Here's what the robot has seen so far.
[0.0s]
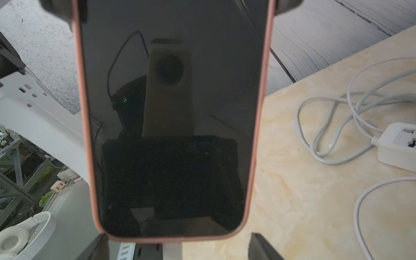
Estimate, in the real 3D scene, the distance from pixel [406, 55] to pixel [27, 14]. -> around 811 mm
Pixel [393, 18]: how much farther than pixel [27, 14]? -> around 117 mm
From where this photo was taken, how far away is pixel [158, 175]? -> around 89 mm
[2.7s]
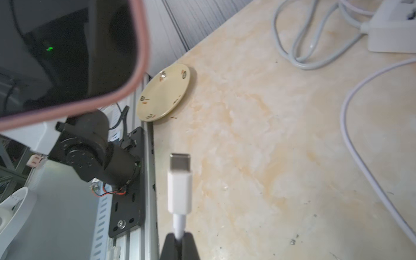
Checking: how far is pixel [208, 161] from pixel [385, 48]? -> around 230 mm
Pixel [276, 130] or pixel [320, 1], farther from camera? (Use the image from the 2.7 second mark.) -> pixel [320, 1]
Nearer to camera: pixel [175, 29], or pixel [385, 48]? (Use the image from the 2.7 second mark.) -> pixel [385, 48]
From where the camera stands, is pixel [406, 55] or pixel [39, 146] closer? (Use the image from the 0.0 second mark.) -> pixel [39, 146]
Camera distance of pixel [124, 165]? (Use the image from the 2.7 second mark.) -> around 314 mm
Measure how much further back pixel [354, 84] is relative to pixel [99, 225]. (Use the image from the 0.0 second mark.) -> around 346 mm
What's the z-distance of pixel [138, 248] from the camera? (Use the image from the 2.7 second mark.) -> around 270 mm
